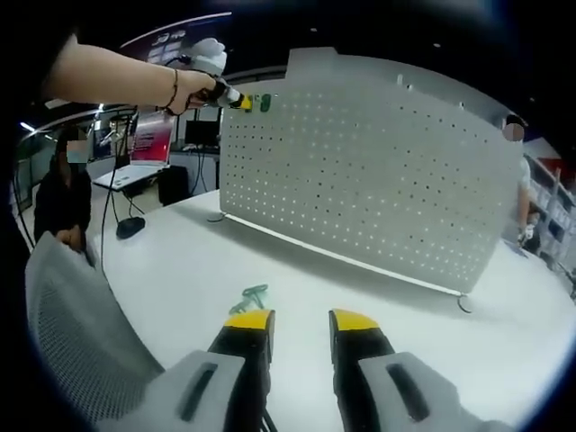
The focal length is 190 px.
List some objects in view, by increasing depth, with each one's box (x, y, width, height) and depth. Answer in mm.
white pegboard: [220, 76, 301, 216]; 325 mm
black monitor: [184, 121, 36, 26]; 2387 mm

